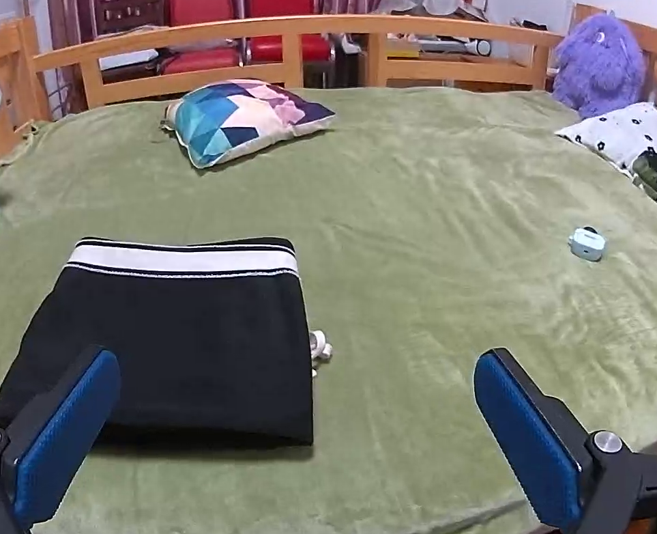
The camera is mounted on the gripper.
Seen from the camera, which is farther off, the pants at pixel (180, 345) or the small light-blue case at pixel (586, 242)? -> small light-blue case
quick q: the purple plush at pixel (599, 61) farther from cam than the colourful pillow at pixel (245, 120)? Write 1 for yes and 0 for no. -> 1
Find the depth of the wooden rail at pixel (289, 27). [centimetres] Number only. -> 113.0
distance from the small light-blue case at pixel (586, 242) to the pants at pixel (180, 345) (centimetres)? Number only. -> 62.0
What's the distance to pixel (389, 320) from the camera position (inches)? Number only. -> 20.1
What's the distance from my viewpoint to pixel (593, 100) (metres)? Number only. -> 1.141
